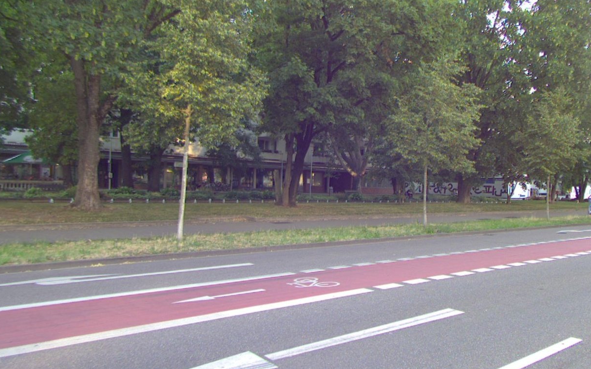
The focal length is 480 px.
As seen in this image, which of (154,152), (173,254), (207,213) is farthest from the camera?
(154,152)

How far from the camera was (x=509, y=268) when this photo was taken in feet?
30.7

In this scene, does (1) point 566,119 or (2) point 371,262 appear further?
(1) point 566,119

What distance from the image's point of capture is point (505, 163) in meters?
32.1

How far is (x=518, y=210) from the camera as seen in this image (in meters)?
31.1

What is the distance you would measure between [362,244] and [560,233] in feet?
29.5

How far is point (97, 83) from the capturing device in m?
20.0

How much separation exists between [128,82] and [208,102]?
73.5 inches

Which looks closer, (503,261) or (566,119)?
(503,261)

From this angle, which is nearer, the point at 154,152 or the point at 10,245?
the point at 10,245

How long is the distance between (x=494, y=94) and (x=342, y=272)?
21.1 metres

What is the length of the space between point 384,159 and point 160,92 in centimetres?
1956

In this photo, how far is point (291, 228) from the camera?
1637 cm

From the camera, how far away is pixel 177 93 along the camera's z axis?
12.2 meters

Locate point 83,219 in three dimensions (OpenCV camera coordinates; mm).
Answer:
(-6751, 1086, 15775)

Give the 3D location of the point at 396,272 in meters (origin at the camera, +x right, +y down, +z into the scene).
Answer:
(1.86, 1.56, 8.76)

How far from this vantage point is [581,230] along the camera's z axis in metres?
19.6

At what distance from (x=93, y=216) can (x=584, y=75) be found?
28.1m

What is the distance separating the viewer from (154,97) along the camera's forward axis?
472 inches

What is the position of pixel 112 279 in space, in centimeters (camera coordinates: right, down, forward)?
(-302, 152, 811)

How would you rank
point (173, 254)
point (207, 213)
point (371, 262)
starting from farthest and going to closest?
point (207, 213) > point (173, 254) > point (371, 262)

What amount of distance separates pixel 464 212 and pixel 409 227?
414 inches

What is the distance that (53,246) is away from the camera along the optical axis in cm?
1126
